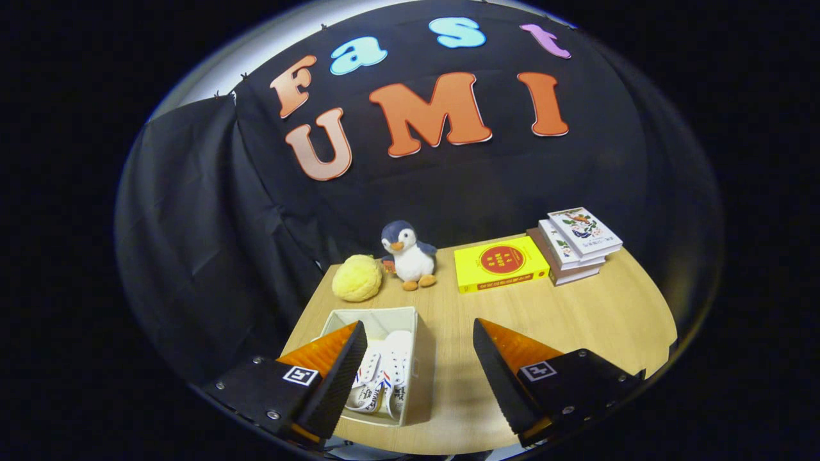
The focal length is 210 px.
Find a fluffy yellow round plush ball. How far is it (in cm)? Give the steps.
Position in the image: (356, 278)
Endpoints: (335, 273), (381, 283)
Size in the image = √((381 - 335)² + (283 - 273)²) = 47 px
Physical size ≈ 14.2 cm
Distance = focal length · physical size / size in the image = 210 · 14.2 / 47 = 63.4 cm
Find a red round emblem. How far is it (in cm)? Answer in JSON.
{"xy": [501, 263], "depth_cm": 56.9}
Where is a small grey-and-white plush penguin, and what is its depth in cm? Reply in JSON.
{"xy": [410, 256], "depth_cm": 59.5}
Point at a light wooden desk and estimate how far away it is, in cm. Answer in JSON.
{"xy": [576, 314], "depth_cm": 37.1}
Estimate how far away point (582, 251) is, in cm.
42.8
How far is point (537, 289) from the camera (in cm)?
48.6
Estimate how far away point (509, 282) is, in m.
0.525
